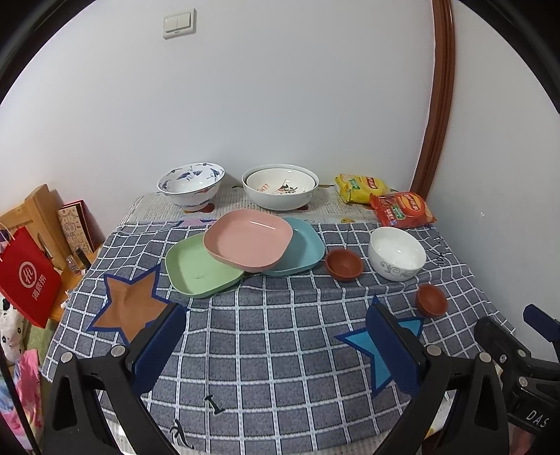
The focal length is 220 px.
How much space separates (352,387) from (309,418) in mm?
73

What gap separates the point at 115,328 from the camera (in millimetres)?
266

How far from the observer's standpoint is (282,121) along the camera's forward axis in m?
0.536

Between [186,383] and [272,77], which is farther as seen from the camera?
[272,77]

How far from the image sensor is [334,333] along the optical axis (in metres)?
0.298

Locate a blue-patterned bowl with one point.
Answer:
(191, 186)

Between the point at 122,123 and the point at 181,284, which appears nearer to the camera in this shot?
the point at 181,284

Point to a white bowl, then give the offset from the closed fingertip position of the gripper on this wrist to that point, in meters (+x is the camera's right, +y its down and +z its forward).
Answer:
(396, 253), offset (0.250, -0.015, 0.268)

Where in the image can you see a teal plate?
[302, 249]

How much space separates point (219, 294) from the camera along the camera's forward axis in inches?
13.17

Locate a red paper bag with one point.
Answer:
[28,277]

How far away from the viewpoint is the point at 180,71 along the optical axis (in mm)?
397

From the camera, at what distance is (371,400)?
8.40 inches

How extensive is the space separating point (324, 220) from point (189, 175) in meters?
0.400

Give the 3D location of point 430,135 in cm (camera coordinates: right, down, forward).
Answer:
(53.5, -37.6, 53.7)

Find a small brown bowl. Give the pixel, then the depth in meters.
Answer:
(344, 263), 0.389 meters

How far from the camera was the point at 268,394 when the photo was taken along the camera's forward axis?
22.6 centimetres

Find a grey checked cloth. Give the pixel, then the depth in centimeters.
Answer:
(266,336), 29.3 centimeters

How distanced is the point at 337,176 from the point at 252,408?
0.657 meters

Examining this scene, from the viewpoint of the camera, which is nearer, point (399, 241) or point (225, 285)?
point (225, 285)

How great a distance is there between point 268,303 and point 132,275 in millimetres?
257

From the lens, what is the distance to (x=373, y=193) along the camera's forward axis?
1.838ft

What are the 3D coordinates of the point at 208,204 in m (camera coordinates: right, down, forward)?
(-0.183, -0.107, 0.557)
